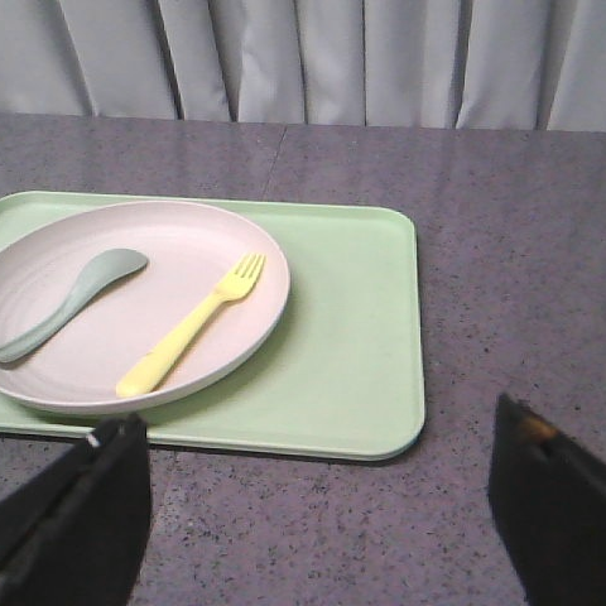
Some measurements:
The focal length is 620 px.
### In this wrist-cam shot, is the light green tray at (x=331, y=388) on the left or the right side of the fingers?
right

### would 0.4 meters of forward travel leave the gripper short of the light green tray at (x=331, y=388)
Answer yes or no.
no

